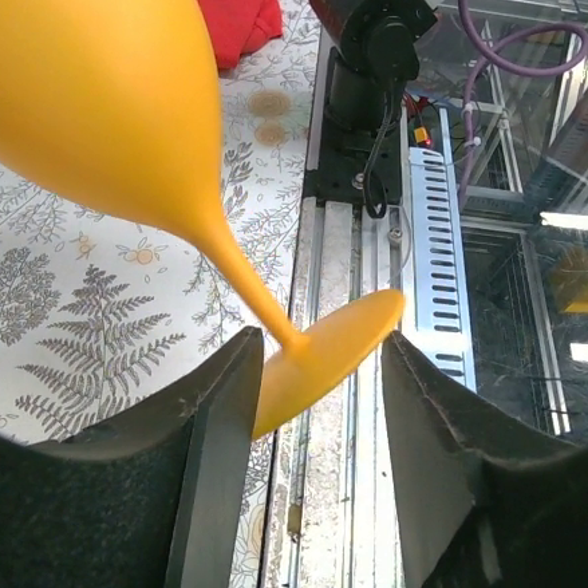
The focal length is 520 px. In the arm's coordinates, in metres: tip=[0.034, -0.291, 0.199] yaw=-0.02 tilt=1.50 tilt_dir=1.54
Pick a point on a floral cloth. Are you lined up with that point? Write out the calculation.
Floral cloth: at (11, 273)
Spot straight below the gripper: (311, 355)
Gap right in the image: about -0.194 m
Gap up in the image: about 0.137 m
Image right, in the arm's axes = (cos(yaw), sin(yaw)) = (cos(-0.02), sin(-0.02)) = (1.000, -0.020)
Image up, in the arm's axes = (-sin(yaw), cos(yaw)) = (0.020, 1.000)
Move = gap right * image right + gap up * image up = -0.194 * (1.000, -0.020) + 0.137 * (0.020, 1.000) = (-0.191, 0.141) m
Goal = tip + move = (0.034, -0.291) + (-0.191, 0.141) = (-0.157, -0.150) m
Length of the move = sqrt((-0.191)^2 + 0.141^2) = 0.237 m
Lined up (within 0.02 m)? 0.237 >= 0.02, so no
